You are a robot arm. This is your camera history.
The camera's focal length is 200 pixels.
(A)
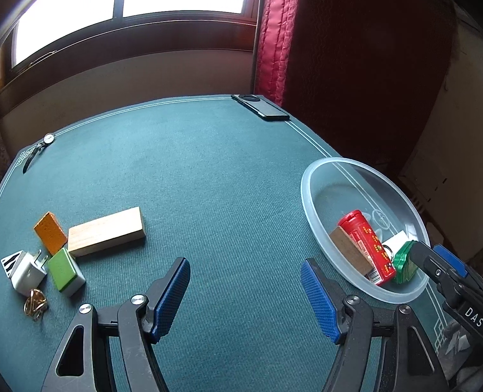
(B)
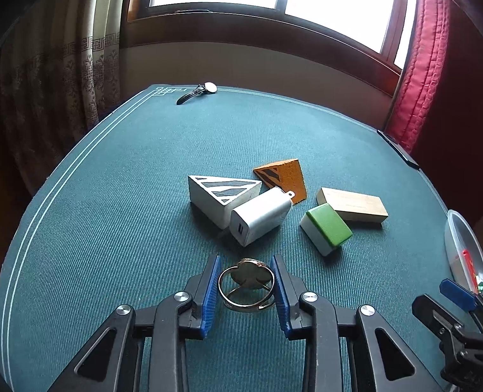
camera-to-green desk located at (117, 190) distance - 17 cm
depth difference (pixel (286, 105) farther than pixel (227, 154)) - 18 cm
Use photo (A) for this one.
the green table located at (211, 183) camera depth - 24 cm
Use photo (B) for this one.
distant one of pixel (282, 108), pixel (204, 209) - pixel (282, 108)
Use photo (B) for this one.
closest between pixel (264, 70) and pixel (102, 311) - pixel (102, 311)
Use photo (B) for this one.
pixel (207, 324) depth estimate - 7 cm
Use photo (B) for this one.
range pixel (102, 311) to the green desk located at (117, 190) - 12 cm
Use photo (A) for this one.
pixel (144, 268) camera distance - 15 cm
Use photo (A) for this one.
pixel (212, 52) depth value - 52 cm
